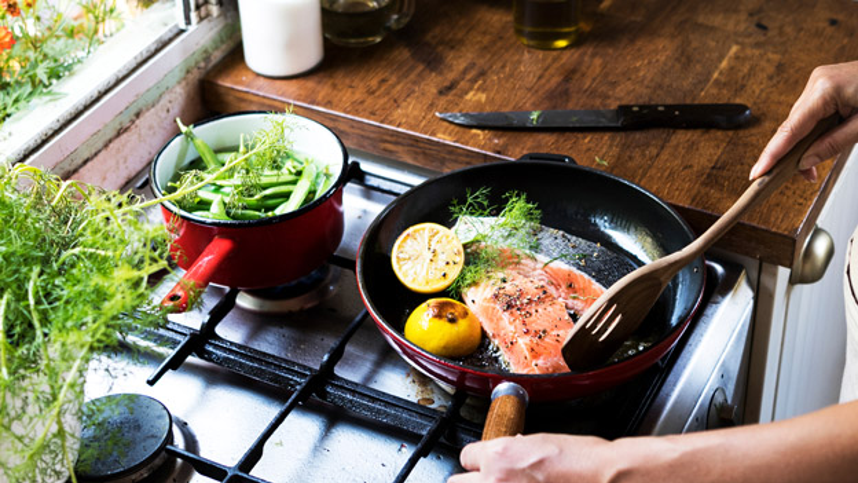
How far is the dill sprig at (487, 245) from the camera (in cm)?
105.2
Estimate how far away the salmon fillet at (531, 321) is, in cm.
97.2
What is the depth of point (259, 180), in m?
1.039
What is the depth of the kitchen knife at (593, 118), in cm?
122.1
